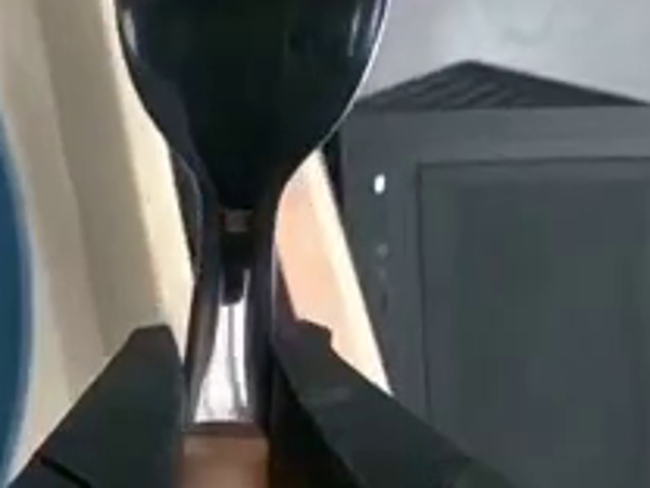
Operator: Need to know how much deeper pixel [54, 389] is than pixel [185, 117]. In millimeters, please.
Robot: 186 millimetres
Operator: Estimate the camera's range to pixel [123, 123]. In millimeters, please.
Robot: 289 millimetres
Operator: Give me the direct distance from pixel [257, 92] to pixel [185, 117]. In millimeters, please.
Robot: 8 millimetres
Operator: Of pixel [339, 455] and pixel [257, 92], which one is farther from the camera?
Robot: pixel [257, 92]
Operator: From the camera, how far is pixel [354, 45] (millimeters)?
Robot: 108 millimetres
